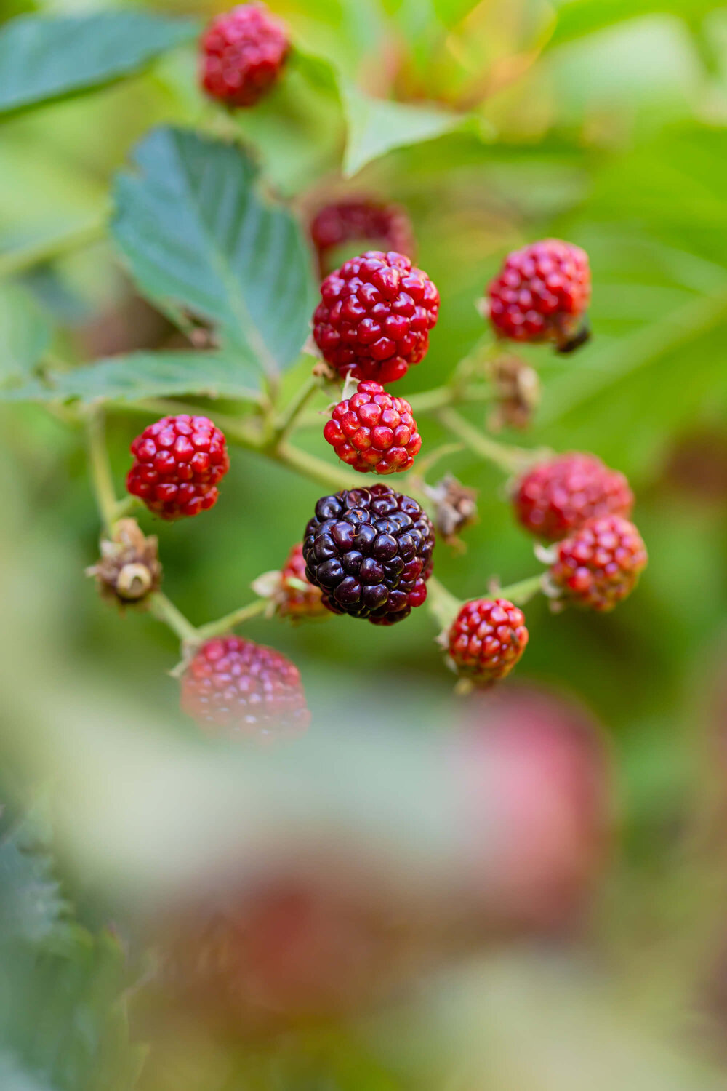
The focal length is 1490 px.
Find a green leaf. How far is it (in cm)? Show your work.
Position in the image: (215, 246)
Edge pixels: (141, 144), (296, 358)
Size in pixels = √((296 - 141)² + (358 - 144)²) = 264 px
Real size ≈ 3.8 cm
Distance from the camera = focal length · real size / size in pixels = 1490 · 3.8 / 264 = 21.4 cm
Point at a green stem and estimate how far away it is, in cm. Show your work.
Position in the image: (102, 469)
Edge pixels: (93, 409), (109, 534)
Size in pixels = √((109 - 93)² + (534 - 409)²) = 126 px
Real size ≈ 1.7 cm
Distance from the camera = focal length · real size / size in pixels = 1490 · 1.7 / 126 = 20.1 cm
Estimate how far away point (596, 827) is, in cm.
28.4
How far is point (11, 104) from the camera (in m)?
0.231
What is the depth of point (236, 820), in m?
0.190
